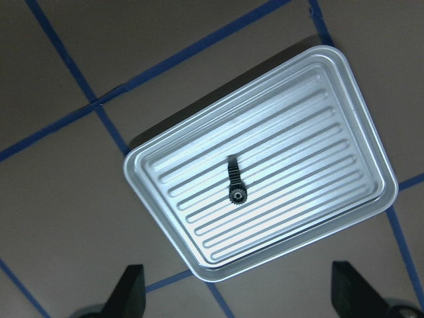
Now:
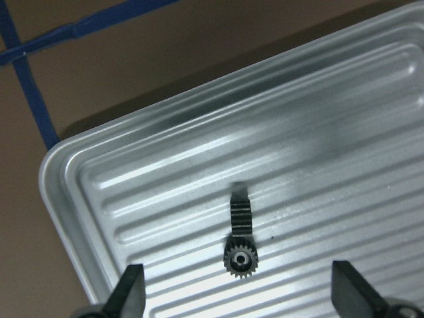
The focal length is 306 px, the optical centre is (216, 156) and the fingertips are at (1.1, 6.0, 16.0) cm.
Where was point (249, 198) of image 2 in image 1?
[238, 163]
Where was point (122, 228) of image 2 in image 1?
[171, 189]
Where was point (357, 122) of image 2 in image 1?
[291, 113]
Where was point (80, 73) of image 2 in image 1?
[133, 110]
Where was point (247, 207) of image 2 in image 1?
[236, 169]
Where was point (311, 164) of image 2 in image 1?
[269, 140]
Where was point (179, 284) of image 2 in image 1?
[207, 214]
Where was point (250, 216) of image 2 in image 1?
[238, 173]
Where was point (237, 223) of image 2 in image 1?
[232, 178]
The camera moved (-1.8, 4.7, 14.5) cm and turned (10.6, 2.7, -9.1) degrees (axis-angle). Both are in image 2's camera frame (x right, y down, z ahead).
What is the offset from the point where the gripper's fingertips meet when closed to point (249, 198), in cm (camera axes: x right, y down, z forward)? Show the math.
Match in image 1: (238, 163)
Lens distortion: small
Without the rotation = (238, 163) rotated by (-10.6, -2.7, 9.1) degrees = (218, 223)
Parallax in x = 218 − 249 = -31 px
Pixels from centre = 218 − 216 = 2 px
Depth = (focal length × move right − pixels from centre × move ahead) / parallax = (306 × (-1.8) − 2 × 14.5) / (-31) = (-550.8 − 29) / (-31) = -579.8 / (-31) = 18.7 cm
Right of the camera = (x − centre x) × depth / focal length = (249 − 216) × 18.7 / 306 = 2.0 cm
Down from the camera = (y − centre y) × depth / focal length = (198 − 156) × 18.7 / 306 = 2.6 cm
Offset = (right, down, depth) − fingertips = (2.0, 2.6, 18.7) − (1.1, 6.0, 16.0) = (0.9, -3.4, 2.7) cm
Between the fingers? no
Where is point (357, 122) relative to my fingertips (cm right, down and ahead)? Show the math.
Match in image 1: (291, 113)
Lens distortion: small
Without the rotation = (291, 113) rotated by (-10.6, -2.7, 9.1) degrees = (277, 181)
Parallax in x = 277 − 357 = -80 px
Pixels from centre = 277 − 216 = 61 px
Depth = (focal length × move right − pixels from centre × move ahead) / parallax = (306 × (-1.8) − 61 × 14.5) / (-80) = (-550.8 − 884.5) / (-80) = -1435.3 / (-80) = 17.9 cm
Right of the camera = (x − centre x) × depth / focal length = (357 − 216) × 17.9 / 306 = 8.2 cm
Down from the camera = (y − centre y) × depth / focal length = (122 − 156) × 17.9 / 306 = -2.0 cm
Offset = (right, down, depth) − fingertips = (8.2, -2.0, 17.9) − (1.1, 6.0, 16.0) = (7.1, -8.0, 1.9) cm
Between the fingers? no
